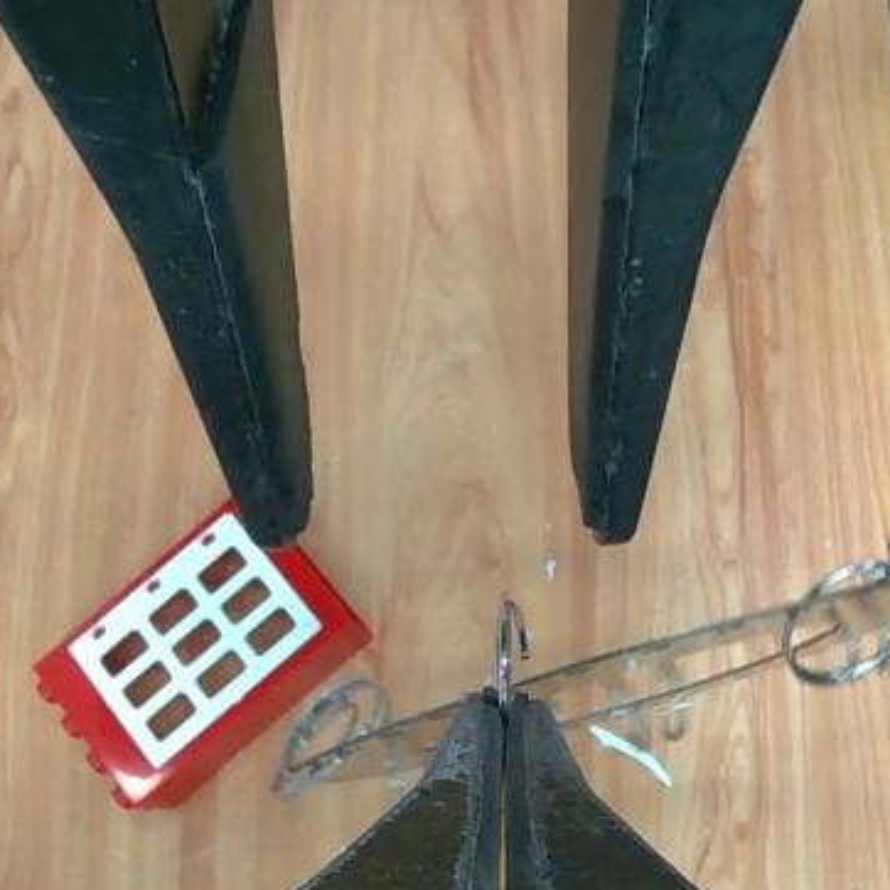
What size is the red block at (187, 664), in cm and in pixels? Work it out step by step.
True span ≈ 9.6 cm
Edge pixels: (89, 748), (308, 562)
Span in pixels = √((308 - 89)² + (748 - 562)²) = 287 px
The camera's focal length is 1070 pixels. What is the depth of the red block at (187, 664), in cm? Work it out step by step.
Distance from the camera = focal length × true span / span in pixels = 1070 × 9.6 / 287 = 35.8 cm
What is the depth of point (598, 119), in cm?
9.8
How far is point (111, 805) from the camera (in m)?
0.386
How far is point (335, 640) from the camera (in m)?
0.363
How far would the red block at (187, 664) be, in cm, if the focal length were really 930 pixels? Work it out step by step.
Distance from the camera = focal length × true span / span in pixels = 930 × 9.6 / 287 = 31.1 cm
